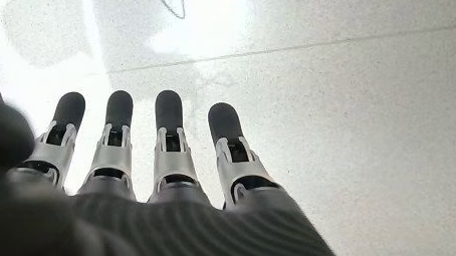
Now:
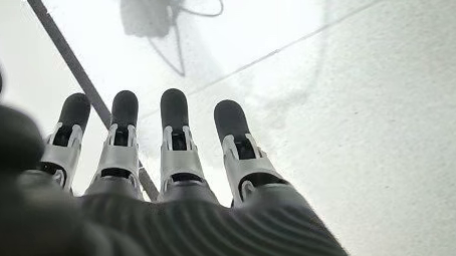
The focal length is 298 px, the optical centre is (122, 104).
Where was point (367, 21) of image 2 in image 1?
[210, 70]
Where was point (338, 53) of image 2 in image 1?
[184, 87]
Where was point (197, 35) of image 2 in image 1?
[85, 34]
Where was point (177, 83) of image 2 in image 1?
[60, 68]
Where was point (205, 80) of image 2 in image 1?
[83, 74]
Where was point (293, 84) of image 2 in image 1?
[147, 99]
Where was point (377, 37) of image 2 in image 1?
[213, 85]
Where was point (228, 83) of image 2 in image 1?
[100, 82]
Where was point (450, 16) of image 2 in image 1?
[266, 87]
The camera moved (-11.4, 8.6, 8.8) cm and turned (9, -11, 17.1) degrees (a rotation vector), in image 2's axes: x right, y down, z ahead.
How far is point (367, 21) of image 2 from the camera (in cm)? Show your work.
In image 1: (210, 70)
Lens distortion: small
With the camera's turn undone = (210, 70) rotated by (-9, 11, -17.1) degrees = (266, 81)
Shift in x = 266 - 367 = -101 px
Pixels from centre = 266 - 122 = 144 px
Depth = (focal length × move right - pixels from centre × move ahead) / shift = (298 × (-11.4) - 144 × 8.8) / (-101) = (-3397.2 - 1267.2) / (-101) = -4664.4 / (-101) = 46.2 cm
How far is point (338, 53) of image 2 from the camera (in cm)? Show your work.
In image 1: (184, 87)
Lens distortion: small
With the camera's turn undone = (184, 87) rotated by (-9, 11, -17.1) degrees = (245, 106)
Shift in x = 245 - 338 = -93 px
Pixels from centre = 245 - 122 = 123 px
Depth = (focal length × move right - pixels from centre × move ahead) / shift = (298 × (-11.4) - 123 × 8.8) / (-93) = (-3397.2 - 1082.4) / (-93) = -4479.6 / (-93) = 48.2 cm
